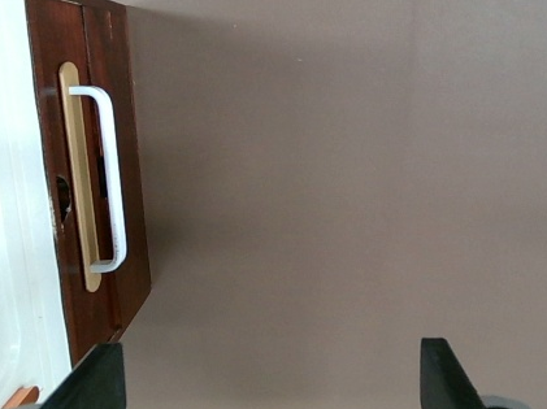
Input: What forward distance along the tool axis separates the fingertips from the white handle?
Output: About 0.282 m.
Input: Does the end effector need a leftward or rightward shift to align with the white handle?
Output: Left.
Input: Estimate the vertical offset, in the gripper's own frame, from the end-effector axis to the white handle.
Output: Up by 0.062 m.
